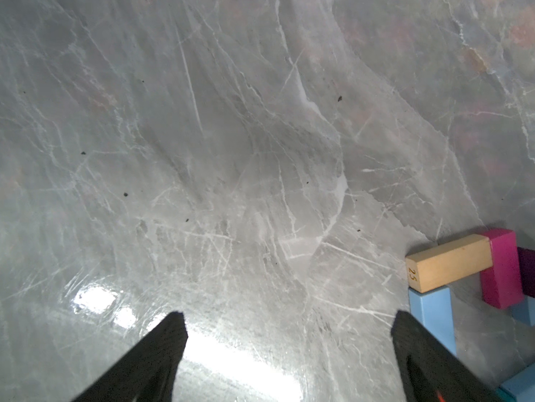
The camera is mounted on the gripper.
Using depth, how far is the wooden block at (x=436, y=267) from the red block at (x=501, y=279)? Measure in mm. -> That's roughly 70 mm.
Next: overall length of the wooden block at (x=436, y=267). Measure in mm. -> close to 78 mm
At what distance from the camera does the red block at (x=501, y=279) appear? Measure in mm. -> Depth: 213 mm.
